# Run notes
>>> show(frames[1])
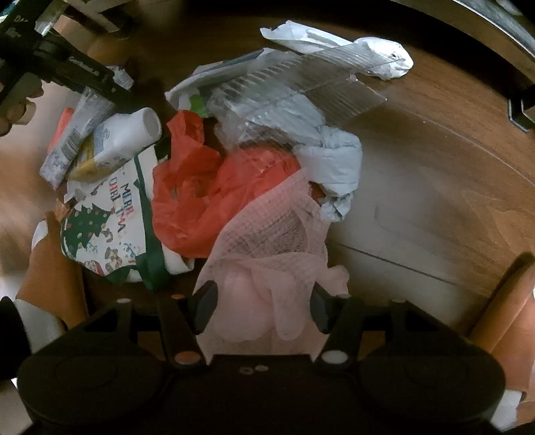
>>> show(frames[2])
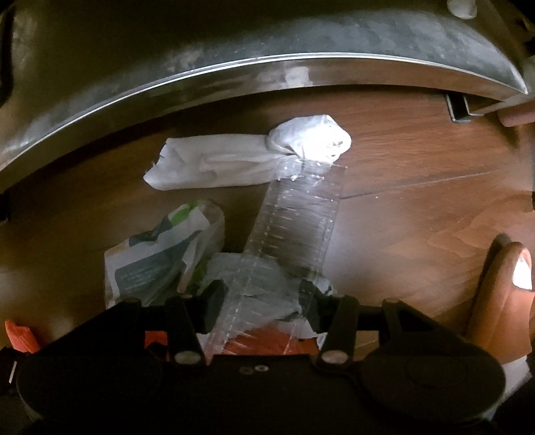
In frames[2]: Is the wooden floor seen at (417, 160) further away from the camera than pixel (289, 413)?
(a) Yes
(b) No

a

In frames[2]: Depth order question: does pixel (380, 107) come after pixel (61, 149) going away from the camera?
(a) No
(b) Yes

b

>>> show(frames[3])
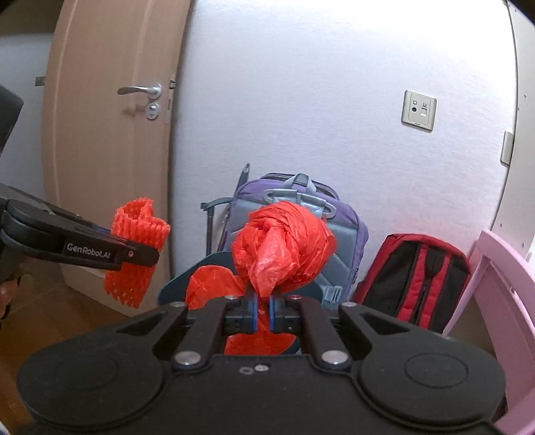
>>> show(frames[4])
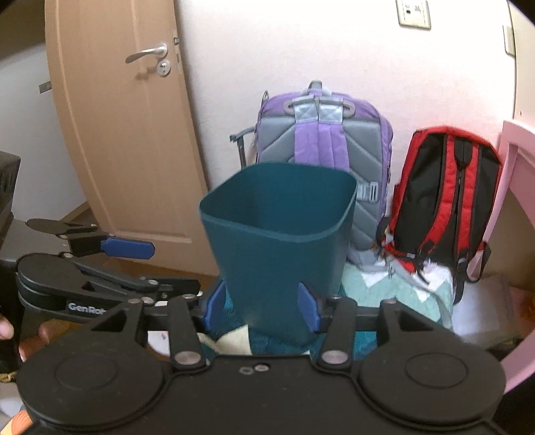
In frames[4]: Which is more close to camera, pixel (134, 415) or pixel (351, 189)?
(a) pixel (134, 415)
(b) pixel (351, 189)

a

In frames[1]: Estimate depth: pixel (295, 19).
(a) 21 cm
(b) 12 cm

a

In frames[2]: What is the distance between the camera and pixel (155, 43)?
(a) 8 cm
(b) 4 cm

a

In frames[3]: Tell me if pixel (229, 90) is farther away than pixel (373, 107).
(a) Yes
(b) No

a

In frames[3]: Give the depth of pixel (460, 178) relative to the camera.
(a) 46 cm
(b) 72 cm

a

